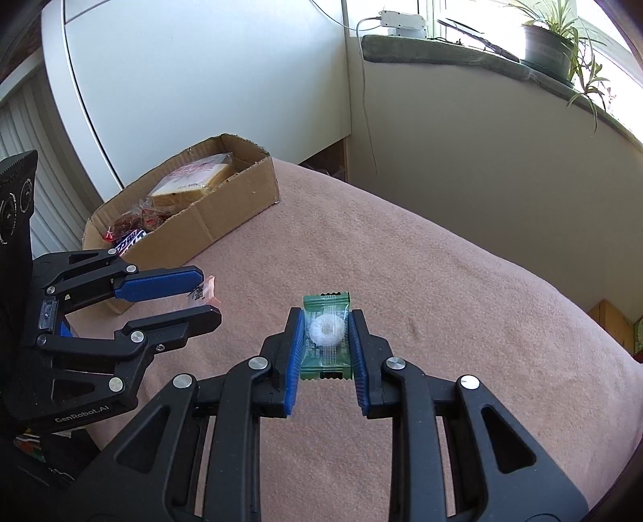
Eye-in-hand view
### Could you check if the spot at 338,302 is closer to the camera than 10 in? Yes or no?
yes

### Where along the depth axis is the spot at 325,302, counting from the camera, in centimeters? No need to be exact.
13 cm or so.

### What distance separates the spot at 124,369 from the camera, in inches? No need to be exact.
3 in or so.

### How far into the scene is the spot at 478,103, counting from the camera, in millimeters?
Depth: 388 mm.

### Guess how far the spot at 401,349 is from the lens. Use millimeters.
Approximately 170 mm.

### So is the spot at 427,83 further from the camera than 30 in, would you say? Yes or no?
no

